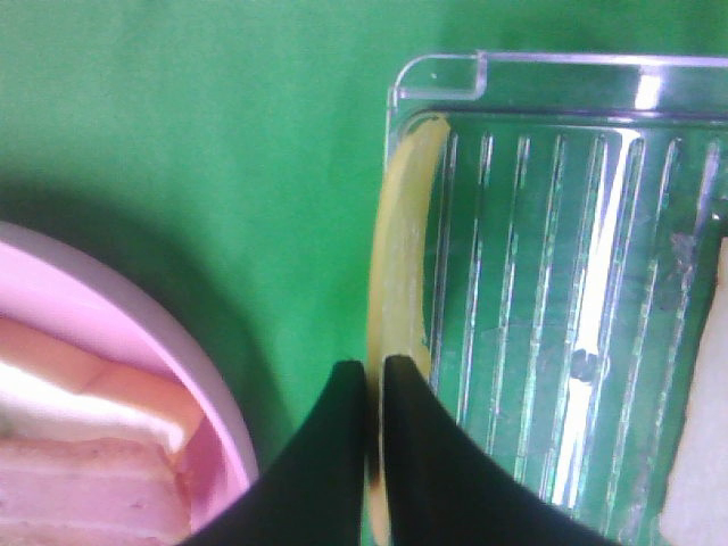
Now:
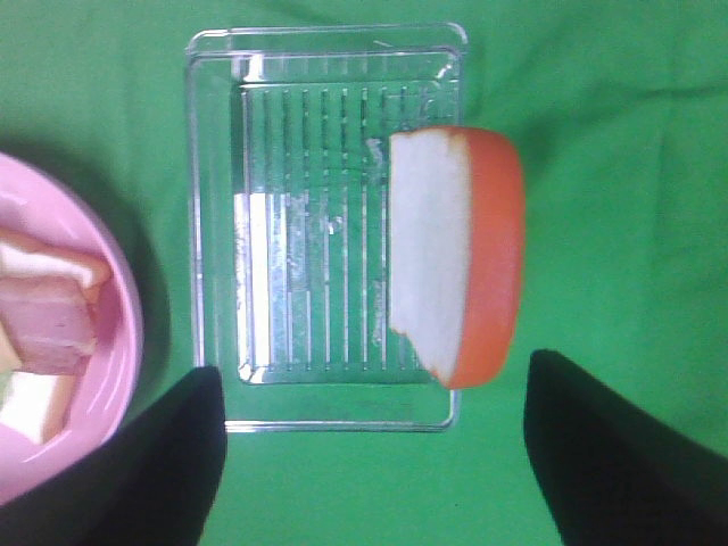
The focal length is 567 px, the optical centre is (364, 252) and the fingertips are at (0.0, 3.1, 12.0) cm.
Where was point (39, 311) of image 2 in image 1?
[99, 487]
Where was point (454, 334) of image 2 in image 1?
out of view
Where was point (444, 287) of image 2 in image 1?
out of view
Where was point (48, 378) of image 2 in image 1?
out of view
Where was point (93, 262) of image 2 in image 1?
[183, 406]
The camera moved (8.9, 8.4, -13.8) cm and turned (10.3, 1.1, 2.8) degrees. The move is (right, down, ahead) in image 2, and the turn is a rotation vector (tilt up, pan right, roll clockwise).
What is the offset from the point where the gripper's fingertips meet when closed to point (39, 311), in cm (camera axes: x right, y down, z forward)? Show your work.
Same point in image 1: (99, 487)
Lens distortion: small
Without the rotation = (99, 487) rotated by (-10.3, -1.1, -2.8) degrees = (73, 636)
Disparity in y = 636 - 311 = 325 px
Pixels from centre = 636 - 252 = 384 px
Depth = (focal length * move down - pixels from centre * move ahead) / disparity = (567 * 8.4 - 384 * (-13.8)) / 325 = (4762.8 - (-5299.2)) / 325 = 10062 / 325 = 31.0 cm
Right of the camera ~ -17.5 cm
Down from the camera ~ 3.2 cm
Offset = (right, down, depth) - fingertips = (-17.5, 3.2, 31.0) - (0.0, 3.1, 12.0) = (-17.5, 0.1, 19.0) cm
Between the fingers? no
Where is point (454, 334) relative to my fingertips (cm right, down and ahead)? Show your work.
Same point in image 1: out of view, so can't triangulate
Estimated depth ~ 19.9 cm
Right of the camera = (x - centre x) * depth / focal length = (454 - 364) * 19.9 / 567 = 3.2 cm
Down from the camera = (y - centre y) * depth / focal length = (334 - 252) * 19.9 / 567 = 2.9 cm
Offset = (right, down, depth) - fingertips = (3.2, 2.9, 19.9) - (0.0, 3.1, 12.0) = (3.2, -0.2, 7.9) cm
Between the fingers? no
